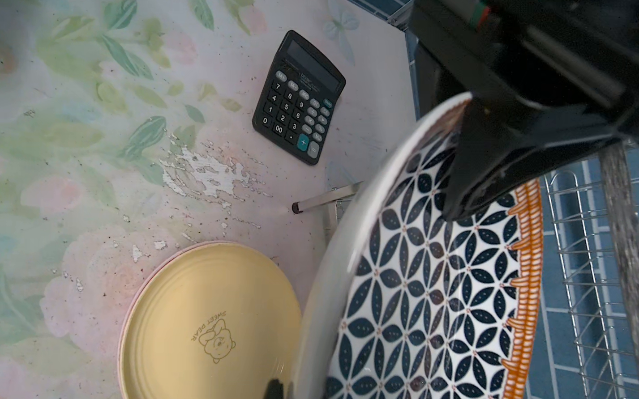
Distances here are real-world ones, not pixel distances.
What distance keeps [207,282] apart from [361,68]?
47.6 centimetres

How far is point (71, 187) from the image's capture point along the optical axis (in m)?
0.27

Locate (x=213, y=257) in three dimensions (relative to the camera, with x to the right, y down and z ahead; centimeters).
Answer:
(-11.9, 6.2, 32.3)

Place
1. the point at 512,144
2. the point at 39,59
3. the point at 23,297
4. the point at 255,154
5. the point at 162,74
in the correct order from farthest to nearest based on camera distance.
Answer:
the point at 255,154
the point at 162,74
the point at 39,59
the point at 23,297
the point at 512,144

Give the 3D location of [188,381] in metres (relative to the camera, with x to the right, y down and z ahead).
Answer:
(-0.139, 0.181, 0.296)

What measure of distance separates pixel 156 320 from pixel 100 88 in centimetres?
22.9

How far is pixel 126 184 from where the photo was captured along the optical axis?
0.30 meters

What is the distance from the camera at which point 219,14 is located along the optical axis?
1.347 feet

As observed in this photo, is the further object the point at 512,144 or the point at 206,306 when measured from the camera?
the point at 206,306

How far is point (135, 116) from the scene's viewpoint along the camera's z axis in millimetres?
316

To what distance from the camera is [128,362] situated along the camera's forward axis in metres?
0.26

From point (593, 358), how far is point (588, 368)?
20 millimetres

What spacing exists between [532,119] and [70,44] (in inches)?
15.02

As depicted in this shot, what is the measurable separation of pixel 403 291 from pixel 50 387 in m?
0.31

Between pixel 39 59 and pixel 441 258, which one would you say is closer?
pixel 441 258

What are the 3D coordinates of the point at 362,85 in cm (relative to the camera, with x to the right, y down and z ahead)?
(7.8, -20.1, 60.5)

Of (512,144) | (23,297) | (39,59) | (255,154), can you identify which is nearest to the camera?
(512,144)

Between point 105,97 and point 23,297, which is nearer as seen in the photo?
point 23,297

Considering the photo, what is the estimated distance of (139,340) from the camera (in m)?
0.27

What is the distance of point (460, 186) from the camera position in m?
0.14

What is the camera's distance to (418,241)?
0.501ft

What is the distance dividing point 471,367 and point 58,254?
339mm

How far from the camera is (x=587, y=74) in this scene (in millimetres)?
88
